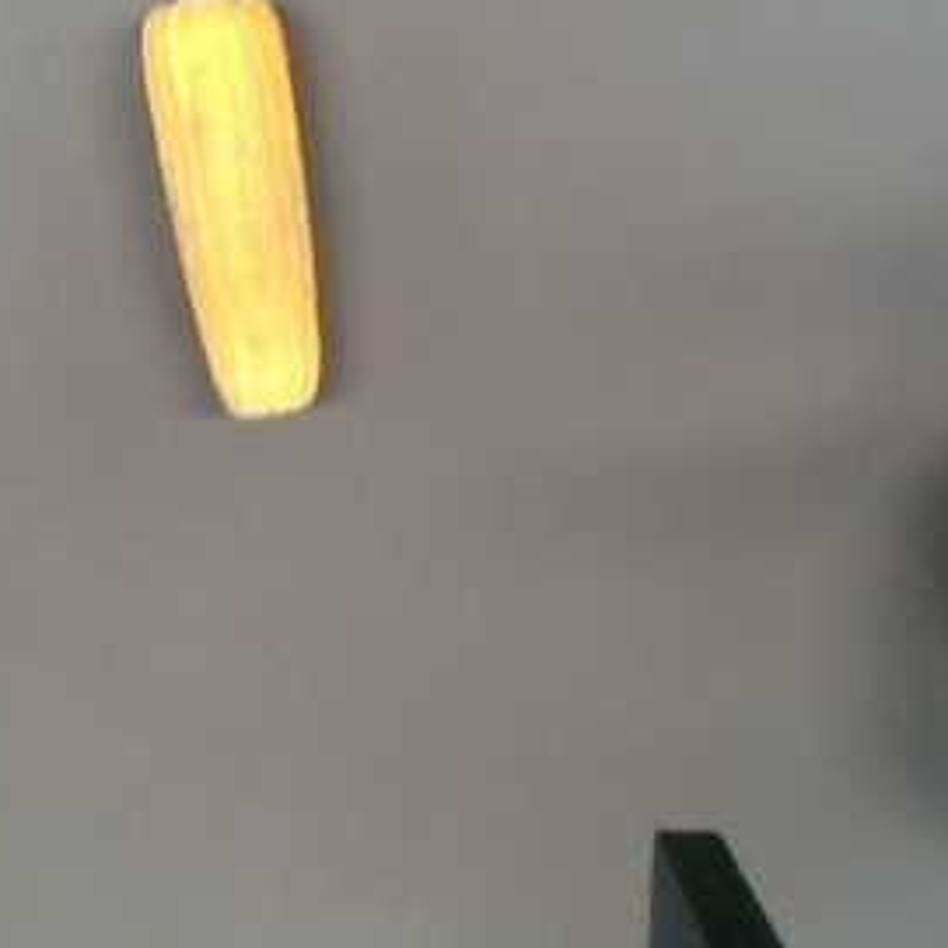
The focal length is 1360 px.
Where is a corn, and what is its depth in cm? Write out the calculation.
Position in the image: (218, 75)
Edges: (174, 214), (305, 192)
Apparent span = sqrt((305 - 174)**2 + (214 - 192)**2) = 133 px
Physical span ~ 4.8 cm
Distance = focal length * physical span / apparent span = 1360 * 4.8 / 133 = 49.1 cm
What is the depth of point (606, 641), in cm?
57.2
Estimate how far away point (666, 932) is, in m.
0.145
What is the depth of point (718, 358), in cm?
54.4
